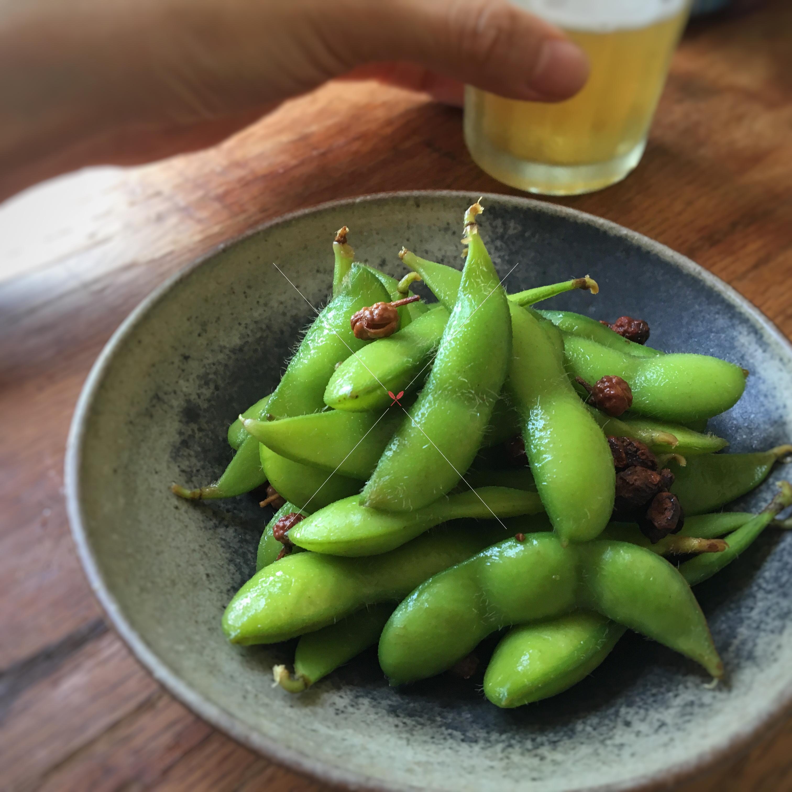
Q: depth of the edamame pod seen at column 538, row 598
A. 548 mm
B. 160 mm
C. 1015 mm
D. 296 mm
A: B. 160 mm
Q: What distance separates the point at column 628, row 650 from the camera?
A. 170 mm
B. 293 mm
A: A. 170 mm
Q: The point at column 61, row 382 is further than the point at column 403, row 553 by how much?
A. 58 mm
B. 29 mm
C. 41 mm
D. 20 mm
A: A. 58 mm
Q: Find the depth of the point at column 271, row 293.
A. 211 mm
B. 443 mm
A: A. 211 mm
Q: The point at column 271, row 293 and the edamame pod seen at column 538, row 598: distance?
A. 21 mm
B. 91 mm
C. 44 mm
A: B. 91 mm
Q: Quick check: how far is the point at column 61, row 382 from the point at column 628, row 650?
A. 84 mm
B. 142 mm
A: B. 142 mm
